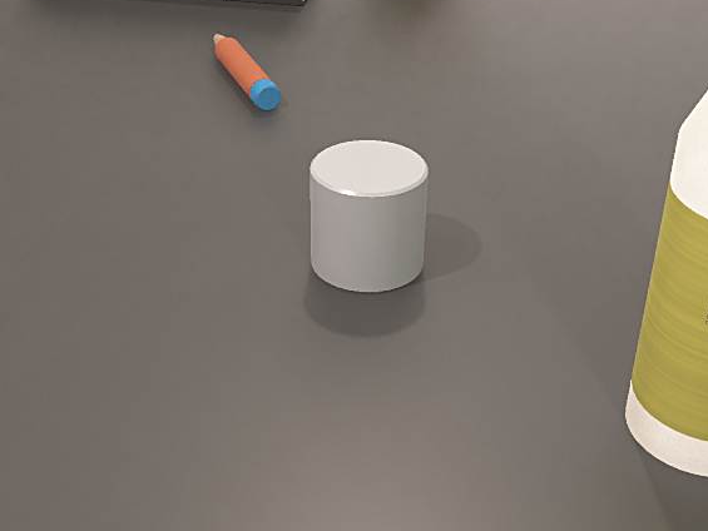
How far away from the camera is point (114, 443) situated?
37.1cm

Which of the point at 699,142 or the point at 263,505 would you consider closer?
the point at 699,142

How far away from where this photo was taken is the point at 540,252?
0.48 m

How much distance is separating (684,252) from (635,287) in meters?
0.13

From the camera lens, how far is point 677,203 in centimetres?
32.8

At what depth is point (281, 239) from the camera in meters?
0.48

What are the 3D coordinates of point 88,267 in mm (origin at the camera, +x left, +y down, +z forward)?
(113, 1, 463)

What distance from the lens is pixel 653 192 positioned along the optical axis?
0.52 metres

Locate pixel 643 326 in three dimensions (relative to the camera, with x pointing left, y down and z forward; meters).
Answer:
(-0.097, 0.020, 0.363)

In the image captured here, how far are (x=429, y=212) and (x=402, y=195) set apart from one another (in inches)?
3.15

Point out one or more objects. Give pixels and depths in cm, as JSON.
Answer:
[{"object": "cylinder", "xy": [367, 216], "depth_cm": 42.8}, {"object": "marker", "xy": [247, 73], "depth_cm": 60.4}]

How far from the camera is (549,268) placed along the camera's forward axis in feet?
1.53

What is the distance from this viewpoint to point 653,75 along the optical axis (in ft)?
2.12

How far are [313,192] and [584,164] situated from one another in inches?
6.81

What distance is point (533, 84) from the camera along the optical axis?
0.63 m

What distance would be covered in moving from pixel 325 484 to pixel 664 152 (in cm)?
29.7
